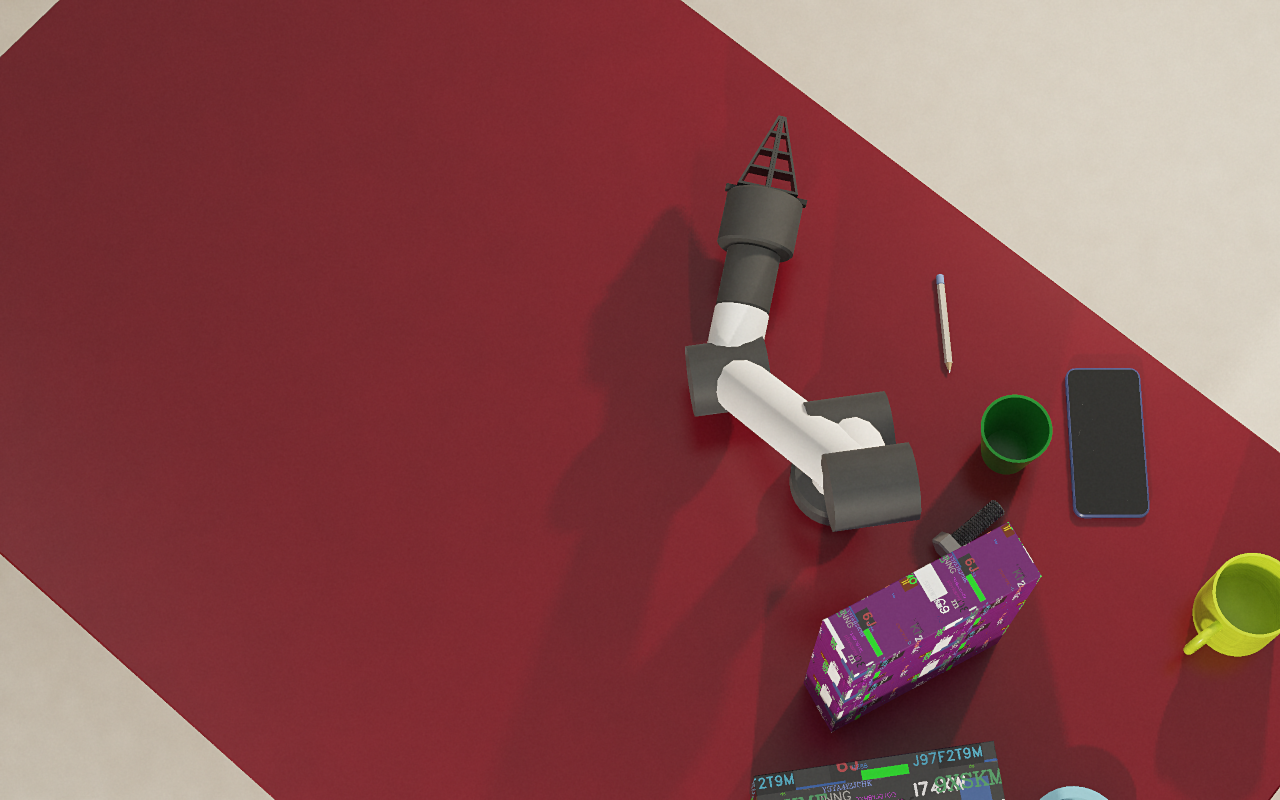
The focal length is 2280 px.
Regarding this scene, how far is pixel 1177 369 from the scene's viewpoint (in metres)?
3.182

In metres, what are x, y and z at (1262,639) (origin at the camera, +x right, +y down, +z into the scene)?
(0.606, 0.233, 2.219)

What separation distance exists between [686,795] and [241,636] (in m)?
0.477

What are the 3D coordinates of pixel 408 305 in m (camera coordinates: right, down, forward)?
(-0.246, -0.100, 2.419)

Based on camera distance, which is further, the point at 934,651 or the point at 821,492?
the point at 821,492

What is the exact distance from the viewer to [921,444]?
2366 mm

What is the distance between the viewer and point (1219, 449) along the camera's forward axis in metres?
2.362

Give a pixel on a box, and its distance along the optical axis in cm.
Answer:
(919, 626), 201.7 cm

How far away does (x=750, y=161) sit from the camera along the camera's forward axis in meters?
2.359

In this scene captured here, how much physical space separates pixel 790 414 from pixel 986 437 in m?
0.278

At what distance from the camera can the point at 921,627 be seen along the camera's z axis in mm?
2017

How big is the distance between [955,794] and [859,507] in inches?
12.21

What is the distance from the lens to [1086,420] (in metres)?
2.364

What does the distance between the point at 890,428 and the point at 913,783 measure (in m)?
0.336

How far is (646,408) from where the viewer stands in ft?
7.810

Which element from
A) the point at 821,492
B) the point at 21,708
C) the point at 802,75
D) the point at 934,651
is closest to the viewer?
the point at 934,651

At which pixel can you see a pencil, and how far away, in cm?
(944,321), 240.1 cm

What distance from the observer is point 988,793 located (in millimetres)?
2154

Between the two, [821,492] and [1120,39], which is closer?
[821,492]
